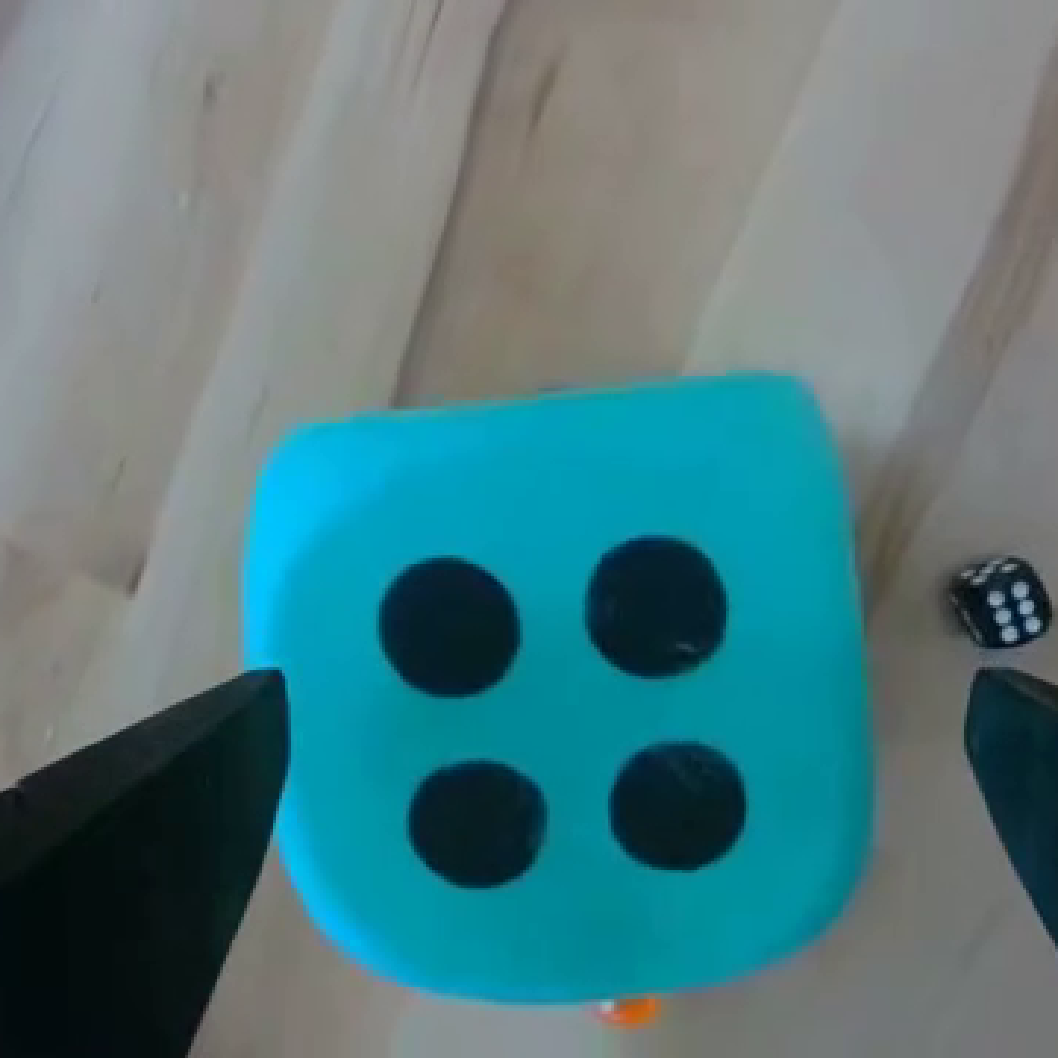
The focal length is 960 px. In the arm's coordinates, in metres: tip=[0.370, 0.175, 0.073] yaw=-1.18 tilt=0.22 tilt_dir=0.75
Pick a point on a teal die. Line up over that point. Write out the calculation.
Teal die: at (568, 706)
Going straight down, the gripper lands at: (633, 688)
Offset right in the image ≈ -0.008 m
Offset up in the image ≈ -0.002 m
Image right, in the arm's axes = (cos(yaw), sin(yaw)) = (cos(-1.18), sin(-1.18)) = (0.381, -0.925)
Image up, in the arm's axes = (-sin(yaw), cos(yaw)) = (0.925, 0.381)
Move = offset right × image right + offset up × image up = -0.008 × (0.381, -0.925) + (-0.002) × (0.925, 0.381) = (-0.005, 0.007) m
Target = tip + move = (0.370, 0.175) + (-0.005, 0.007) = (0.365, 0.182) m
Distance to move = √((-0.005)² + 0.007²) = 0.009 m
Already lined up (within 0.02 m)? 0.009 < 0.02, so yes
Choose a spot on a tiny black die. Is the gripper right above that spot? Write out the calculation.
Tiny black die: at (1000, 606)
Going straight down, the gripper lands at: (633, 688)
Offset right in the image ≈ 0.068 m
Offset up in the image ≈ -0.002 m
Image right, in the arm's axes = (cos(yaw), sin(yaw)) = (cos(-1.18), sin(-1.18)) = (0.381, -0.925)
Image up, in the arm's axes = (-sin(yaw), cos(yaw)) = (0.925, 0.381)
Move = offset right × image right + offset up × image up = 0.068 × (0.381, -0.925) + (-0.002) × (0.925, 0.381) = (0.024, -0.064) m
Target = tip + move = (0.370, 0.175) + (0.024, -0.064) = (0.394, 0.111) m
Distance to move = √(0.024² + (-0.064)²) = 0.068 m
Lined up (within 0.02 m)? 0.068 ≥ 0.02, so no
